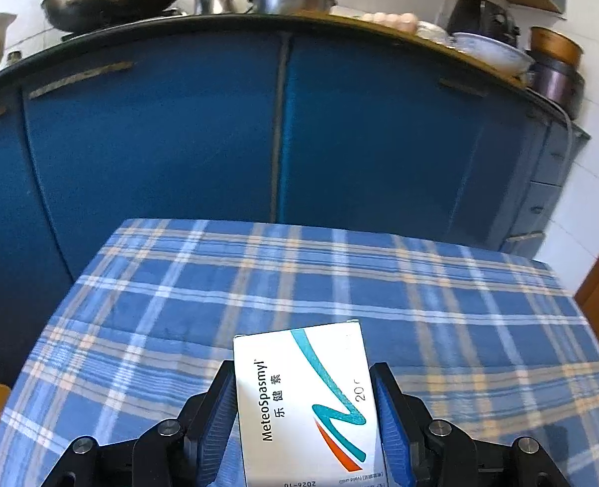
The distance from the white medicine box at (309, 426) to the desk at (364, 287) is 18.2 centimetres.
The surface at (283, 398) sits 9.6 centimetres from the camera.
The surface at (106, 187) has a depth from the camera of 38.5 centimetres.
